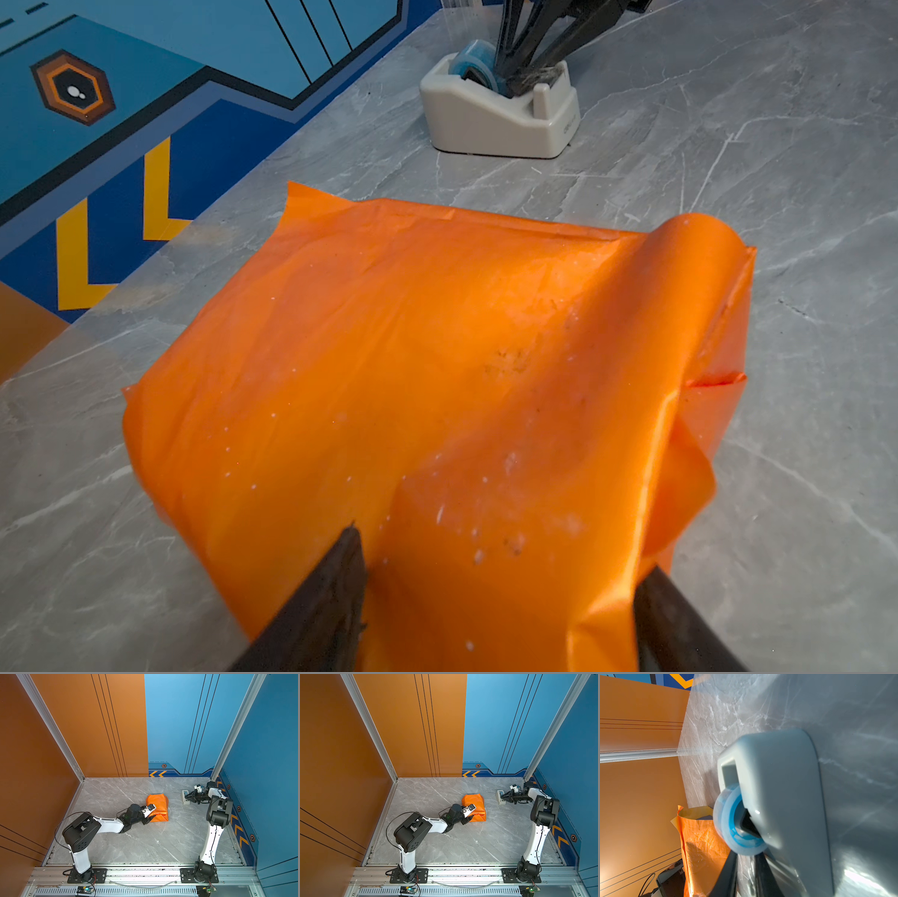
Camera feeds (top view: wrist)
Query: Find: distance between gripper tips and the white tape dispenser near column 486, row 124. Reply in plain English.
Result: About 280 millimeters.
